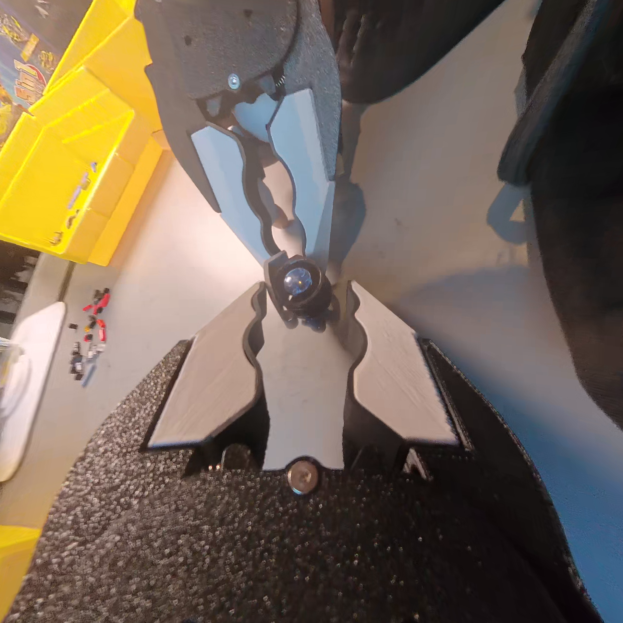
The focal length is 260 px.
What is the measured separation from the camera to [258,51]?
0.116m

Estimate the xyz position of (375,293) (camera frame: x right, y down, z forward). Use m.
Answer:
(0.040, -0.011, 0.160)

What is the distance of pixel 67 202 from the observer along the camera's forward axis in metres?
0.492

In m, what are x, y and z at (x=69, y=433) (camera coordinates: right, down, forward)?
(-0.253, 0.128, 0.273)

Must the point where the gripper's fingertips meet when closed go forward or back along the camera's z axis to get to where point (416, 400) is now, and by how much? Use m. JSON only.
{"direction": "back", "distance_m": 0.080}

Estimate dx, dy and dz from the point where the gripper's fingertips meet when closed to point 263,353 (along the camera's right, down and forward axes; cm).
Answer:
(-3.4, 4.4, 3.5)

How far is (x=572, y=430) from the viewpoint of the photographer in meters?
0.104

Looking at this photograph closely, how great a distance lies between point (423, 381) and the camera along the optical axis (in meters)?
0.078

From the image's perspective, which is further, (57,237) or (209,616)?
(57,237)

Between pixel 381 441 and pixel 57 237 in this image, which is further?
pixel 57 237

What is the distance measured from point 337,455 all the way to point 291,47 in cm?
19.9

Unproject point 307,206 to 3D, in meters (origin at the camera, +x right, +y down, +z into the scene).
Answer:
(-0.002, -0.058, 0.144)

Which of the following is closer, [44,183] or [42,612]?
[42,612]

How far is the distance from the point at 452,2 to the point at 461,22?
1.3cm

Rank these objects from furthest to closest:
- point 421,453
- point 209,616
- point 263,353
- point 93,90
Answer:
point 93,90, point 263,353, point 421,453, point 209,616

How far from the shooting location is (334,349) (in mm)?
162

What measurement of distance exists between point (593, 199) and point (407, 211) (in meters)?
0.083

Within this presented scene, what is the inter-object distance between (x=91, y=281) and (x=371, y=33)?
422mm

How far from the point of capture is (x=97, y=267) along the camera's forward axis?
0.366 m

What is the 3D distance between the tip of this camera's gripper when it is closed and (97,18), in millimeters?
617

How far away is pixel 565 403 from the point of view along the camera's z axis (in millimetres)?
107

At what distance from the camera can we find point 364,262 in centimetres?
17.0

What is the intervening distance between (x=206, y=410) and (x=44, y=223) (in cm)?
63.6

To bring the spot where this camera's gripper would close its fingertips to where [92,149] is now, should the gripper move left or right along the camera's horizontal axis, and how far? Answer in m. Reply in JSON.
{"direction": "left", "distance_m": 0.376}

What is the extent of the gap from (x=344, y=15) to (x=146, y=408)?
323 millimetres

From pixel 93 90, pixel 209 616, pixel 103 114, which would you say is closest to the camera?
pixel 209 616

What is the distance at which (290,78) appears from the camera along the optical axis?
0.122 m
